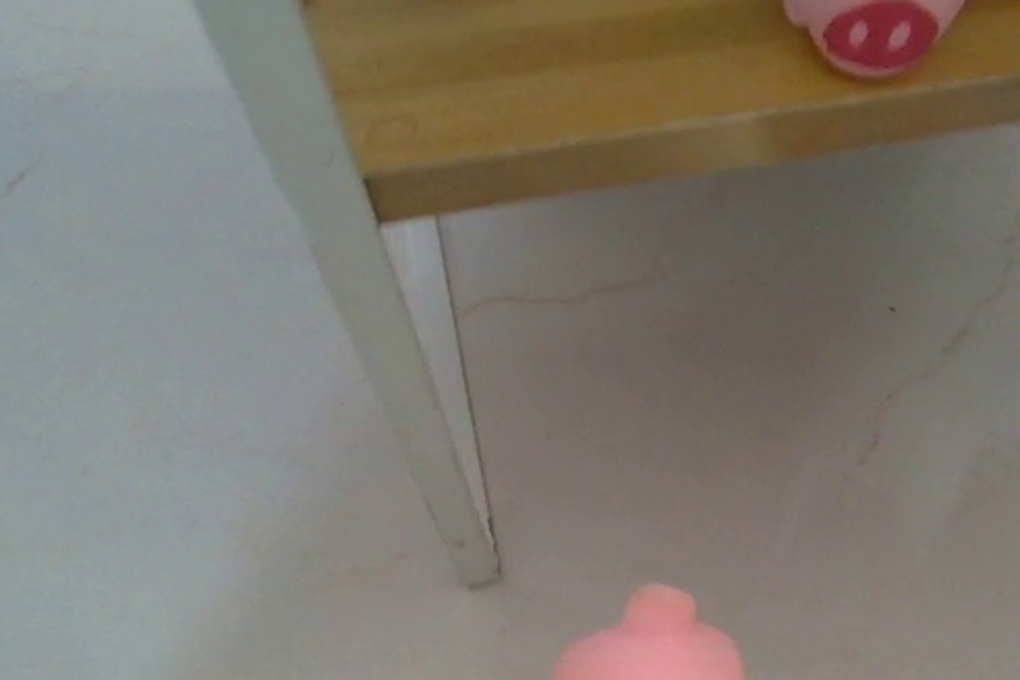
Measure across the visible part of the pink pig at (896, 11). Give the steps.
Actual size ≈ 2.8 cm
Opposite edges: (786, 11), (958, 11)
Size in the image = 958 − 786 = 172 px
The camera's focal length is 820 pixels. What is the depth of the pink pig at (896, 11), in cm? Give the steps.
Depth = focal length × actual size / size in the image = 820 × 2.8 / 172 = 13.3 cm
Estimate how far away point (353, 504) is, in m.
0.273
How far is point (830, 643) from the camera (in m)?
0.254
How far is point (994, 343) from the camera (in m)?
0.312
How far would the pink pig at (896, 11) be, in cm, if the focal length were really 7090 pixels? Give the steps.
Depth = focal length × actual size / size in the image = 7090 × 2.8 / 172 = 115.4 cm
